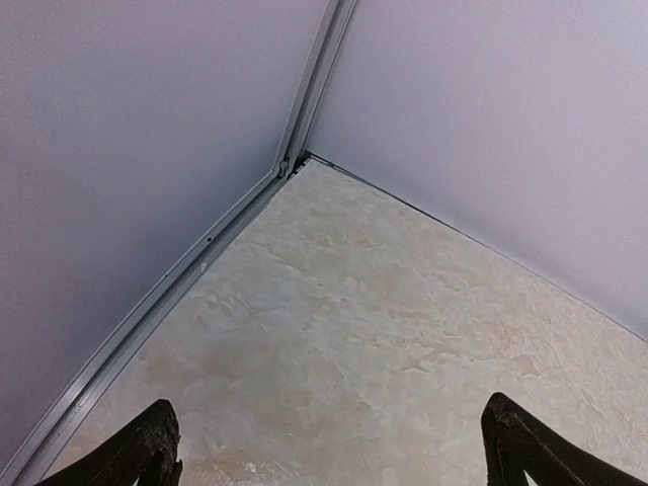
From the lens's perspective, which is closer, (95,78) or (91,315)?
(95,78)

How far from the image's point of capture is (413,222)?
45.5 centimetres

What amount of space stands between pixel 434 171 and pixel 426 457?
365 millimetres

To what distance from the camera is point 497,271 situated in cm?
44.2

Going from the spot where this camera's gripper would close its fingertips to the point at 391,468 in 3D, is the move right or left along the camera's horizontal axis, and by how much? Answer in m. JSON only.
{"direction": "right", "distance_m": 0.045}

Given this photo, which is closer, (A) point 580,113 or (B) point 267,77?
(B) point 267,77

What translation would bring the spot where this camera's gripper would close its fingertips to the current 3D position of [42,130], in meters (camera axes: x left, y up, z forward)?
(0.124, 0.100, 0.022)

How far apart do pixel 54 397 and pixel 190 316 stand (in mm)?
124

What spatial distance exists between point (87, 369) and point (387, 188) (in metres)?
0.435

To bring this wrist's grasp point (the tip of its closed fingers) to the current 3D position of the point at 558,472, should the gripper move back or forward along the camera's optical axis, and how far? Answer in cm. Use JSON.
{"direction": "back", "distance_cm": 4.1}

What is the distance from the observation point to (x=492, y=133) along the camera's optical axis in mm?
416

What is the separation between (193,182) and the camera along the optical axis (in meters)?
0.286

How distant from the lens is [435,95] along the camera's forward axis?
414mm

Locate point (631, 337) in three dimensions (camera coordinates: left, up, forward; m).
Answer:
(-0.535, -0.164, 0.449)

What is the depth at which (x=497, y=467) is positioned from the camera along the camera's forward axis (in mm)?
80

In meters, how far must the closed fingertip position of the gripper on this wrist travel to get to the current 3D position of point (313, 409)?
0.156

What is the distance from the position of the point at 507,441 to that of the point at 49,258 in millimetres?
215

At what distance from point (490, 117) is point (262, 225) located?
0.313m

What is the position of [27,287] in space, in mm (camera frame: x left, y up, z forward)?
(155, -23, 141)

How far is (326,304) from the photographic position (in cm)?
31.2

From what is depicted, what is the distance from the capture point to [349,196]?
445mm

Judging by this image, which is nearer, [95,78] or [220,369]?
[95,78]

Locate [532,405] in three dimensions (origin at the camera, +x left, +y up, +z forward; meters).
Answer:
(-0.205, -0.161, 0.290)

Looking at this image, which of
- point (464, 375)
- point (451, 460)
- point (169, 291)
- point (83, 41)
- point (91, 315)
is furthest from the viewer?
point (464, 375)

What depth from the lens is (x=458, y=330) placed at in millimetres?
338

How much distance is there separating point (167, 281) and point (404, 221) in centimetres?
29.3

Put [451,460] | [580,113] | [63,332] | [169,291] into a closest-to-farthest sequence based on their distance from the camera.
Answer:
[63,332] → [451,460] → [169,291] → [580,113]
